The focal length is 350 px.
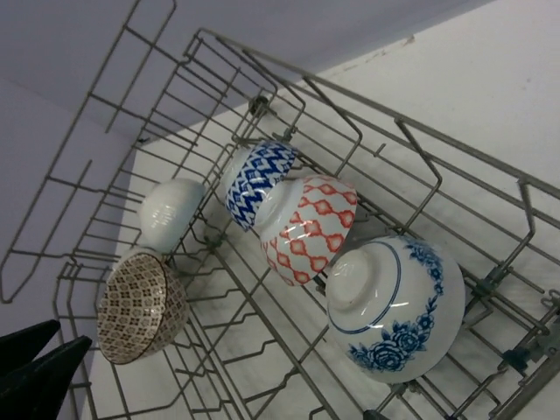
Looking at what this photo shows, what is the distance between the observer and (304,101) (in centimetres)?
42.5

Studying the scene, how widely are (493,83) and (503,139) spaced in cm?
5.5

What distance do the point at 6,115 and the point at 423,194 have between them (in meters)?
0.691

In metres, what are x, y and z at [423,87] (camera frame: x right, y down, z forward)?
(0.137, -0.129, 0.344)

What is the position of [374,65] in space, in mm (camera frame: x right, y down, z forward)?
(97, -166, 378)

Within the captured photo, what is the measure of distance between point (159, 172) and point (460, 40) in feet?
1.570

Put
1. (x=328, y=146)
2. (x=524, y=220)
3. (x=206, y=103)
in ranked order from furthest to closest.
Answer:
(x=206, y=103), (x=328, y=146), (x=524, y=220)

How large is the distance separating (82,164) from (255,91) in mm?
422

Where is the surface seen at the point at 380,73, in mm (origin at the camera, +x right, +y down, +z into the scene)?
(102, -155, 374)

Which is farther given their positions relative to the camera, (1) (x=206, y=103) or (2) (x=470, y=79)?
(1) (x=206, y=103)

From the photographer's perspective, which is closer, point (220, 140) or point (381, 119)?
point (381, 119)

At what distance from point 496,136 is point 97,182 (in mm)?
700

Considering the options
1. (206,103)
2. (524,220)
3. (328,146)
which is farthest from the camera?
(206,103)

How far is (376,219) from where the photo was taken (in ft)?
1.143

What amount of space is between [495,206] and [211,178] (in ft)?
1.206

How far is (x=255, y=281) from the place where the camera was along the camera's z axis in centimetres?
42.9

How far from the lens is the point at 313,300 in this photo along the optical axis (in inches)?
14.00

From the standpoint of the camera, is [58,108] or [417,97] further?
[58,108]

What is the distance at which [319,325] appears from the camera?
371 millimetres

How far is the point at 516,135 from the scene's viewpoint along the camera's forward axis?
0.963 ft

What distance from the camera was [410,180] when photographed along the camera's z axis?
343 millimetres

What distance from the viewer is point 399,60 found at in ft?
1.188

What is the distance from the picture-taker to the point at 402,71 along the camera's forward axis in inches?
14.16
